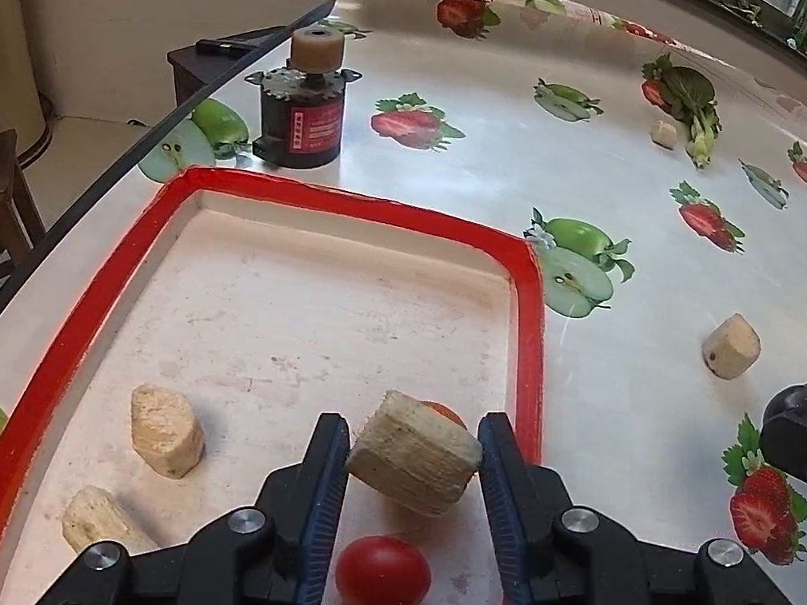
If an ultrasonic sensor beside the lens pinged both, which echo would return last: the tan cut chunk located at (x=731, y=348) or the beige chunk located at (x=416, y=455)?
the tan cut chunk

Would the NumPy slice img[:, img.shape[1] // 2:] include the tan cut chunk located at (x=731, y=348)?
yes

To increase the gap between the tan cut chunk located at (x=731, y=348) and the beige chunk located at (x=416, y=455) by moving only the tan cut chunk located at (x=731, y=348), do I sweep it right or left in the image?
right

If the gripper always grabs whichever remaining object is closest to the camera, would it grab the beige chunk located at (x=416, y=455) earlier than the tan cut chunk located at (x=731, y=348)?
yes

